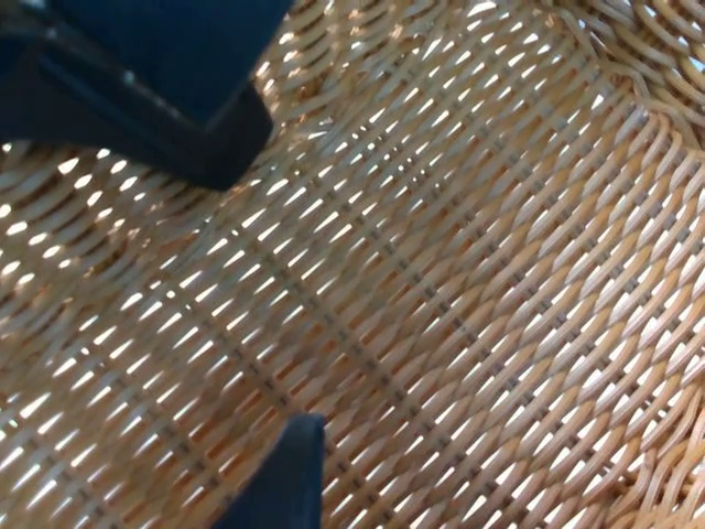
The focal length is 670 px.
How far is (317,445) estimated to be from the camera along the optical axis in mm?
104
